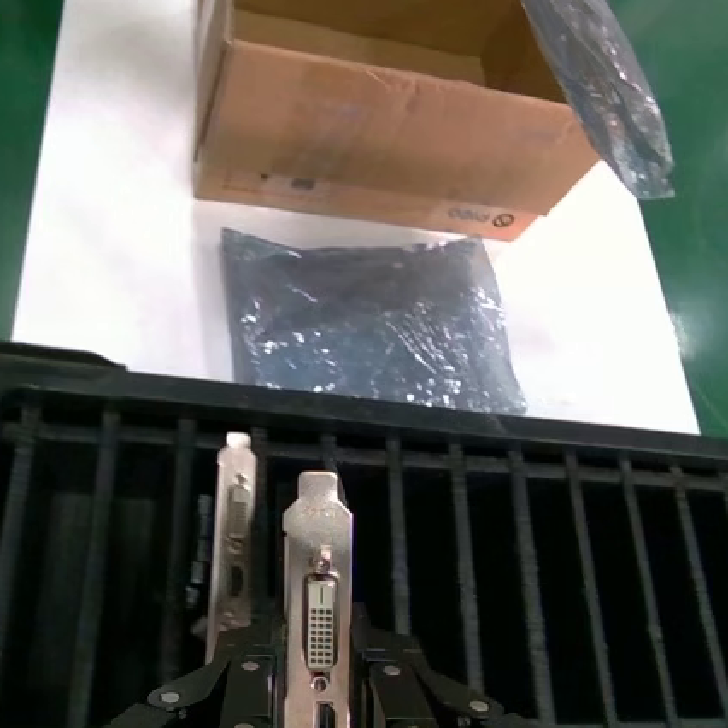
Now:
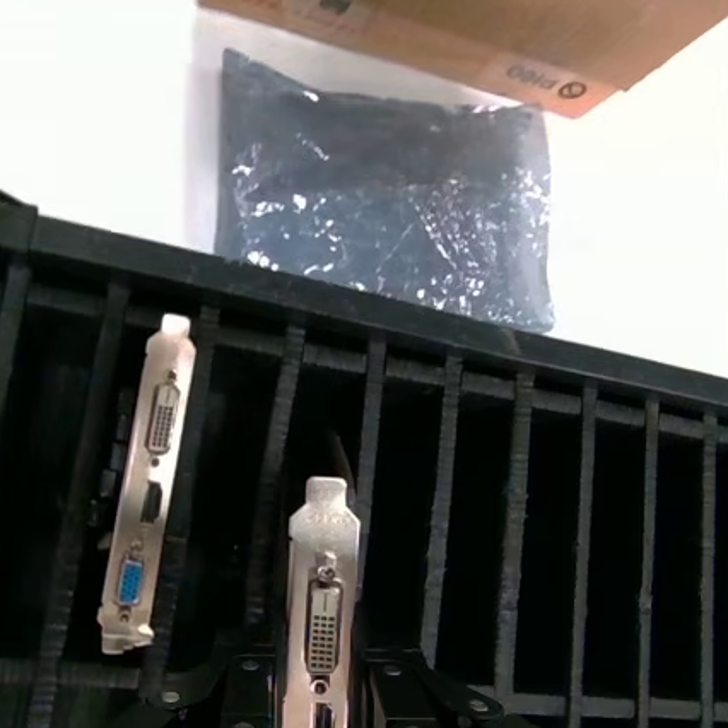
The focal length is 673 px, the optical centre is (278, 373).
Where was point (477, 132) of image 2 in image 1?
[433, 263]
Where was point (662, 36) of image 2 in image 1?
[562, 175]
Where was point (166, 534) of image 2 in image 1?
[251, 611]
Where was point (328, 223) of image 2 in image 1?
[325, 351]
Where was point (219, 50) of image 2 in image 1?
[217, 229]
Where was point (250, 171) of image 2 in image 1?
[256, 319]
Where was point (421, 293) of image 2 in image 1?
[410, 397]
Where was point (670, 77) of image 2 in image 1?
[579, 200]
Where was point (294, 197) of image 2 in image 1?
[294, 334]
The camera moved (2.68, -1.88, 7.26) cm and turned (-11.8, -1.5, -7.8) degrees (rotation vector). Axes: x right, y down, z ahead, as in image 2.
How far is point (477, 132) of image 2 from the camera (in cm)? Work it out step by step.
Same point in image 1: (433, 263)
Lens distortion: small
Without the rotation = (433, 263) rotated by (11.8, 1.5, 7.8) degrees = (485, 138)
Parallax in x = 485 − 477 = 8 px, too small to triangulate
Depth ≈ 45.9 cm
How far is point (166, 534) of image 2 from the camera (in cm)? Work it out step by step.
Same point in image 1: (251, 611)
Lens distortion: small
Without the rotation = (251, 611) rotated by (11.8, 1.5, 7.8) degrees = (248, 460)
Parallax in x = 248 − 166 = 82 px
Pixels from centre = 248 − 278 = -30 px
Depth = (focal length × move right − pixels from centre × move ahead) ÷ parallax = (673 × 2.68 − (-30) × 7.26) ÷ 82 = (1803.64 − (-217.8)) ÷ 82 = 2021.44 ÷ 82 = 24.7 cm
